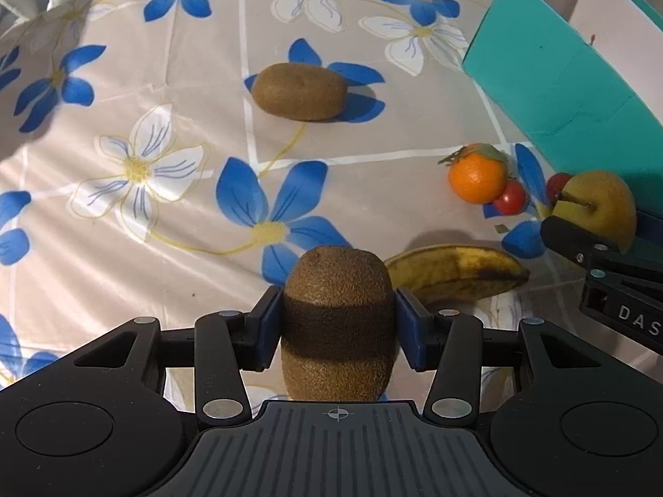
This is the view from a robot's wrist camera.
Prompt: In a vertically flipped version of this photo, is the banana on the right or left?
1. right
2. left
Response: 1

Prompt: Which edge of the image, right or left, should be trimmed inward to remove the banana while keeping the kiwi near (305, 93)?
1. right
2. left
Response: 1

Prompt: If crop_x is updated from the tangerine near (478, 172)'s center x to the kiwi's center x, does the crop move toward the left or right?
1. right
2. left
Response: 2

